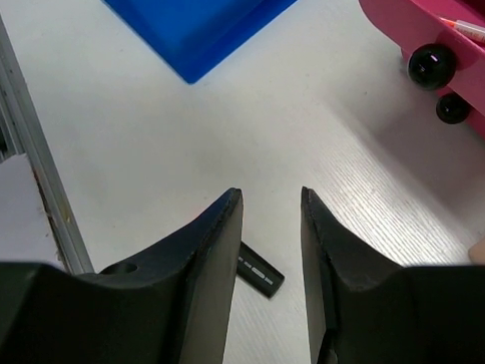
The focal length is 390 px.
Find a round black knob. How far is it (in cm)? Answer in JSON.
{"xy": [433, 62], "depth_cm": 25.0}
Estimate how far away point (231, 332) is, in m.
0.352
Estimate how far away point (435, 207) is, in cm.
36.9
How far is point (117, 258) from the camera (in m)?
0.401
